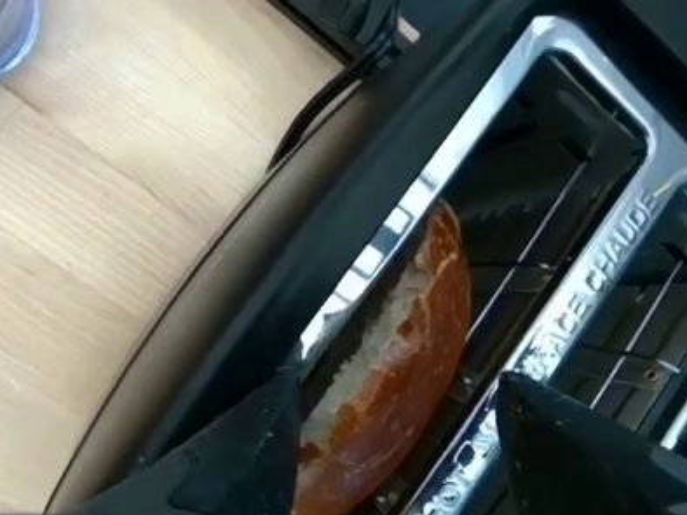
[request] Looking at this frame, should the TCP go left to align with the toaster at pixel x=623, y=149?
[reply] No
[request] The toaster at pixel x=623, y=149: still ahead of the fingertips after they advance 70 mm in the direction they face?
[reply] No
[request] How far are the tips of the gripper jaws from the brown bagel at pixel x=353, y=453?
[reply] Approximately 12 mm
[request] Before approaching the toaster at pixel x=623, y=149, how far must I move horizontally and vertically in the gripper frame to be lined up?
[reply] Right 58 mm and up 46 mm
